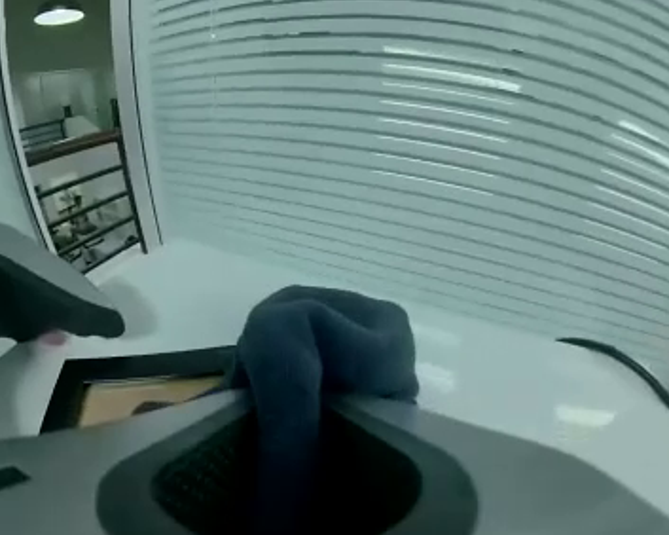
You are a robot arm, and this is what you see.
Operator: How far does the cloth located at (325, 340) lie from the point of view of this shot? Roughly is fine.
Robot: 10 cm
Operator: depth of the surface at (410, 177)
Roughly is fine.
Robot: 34 cm
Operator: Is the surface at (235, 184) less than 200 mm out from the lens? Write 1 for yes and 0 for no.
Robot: 0
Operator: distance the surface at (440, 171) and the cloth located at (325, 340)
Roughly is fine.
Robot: 29 cm
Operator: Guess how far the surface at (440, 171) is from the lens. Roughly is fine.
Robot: 33 cm
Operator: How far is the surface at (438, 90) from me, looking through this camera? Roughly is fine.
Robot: 28 cm
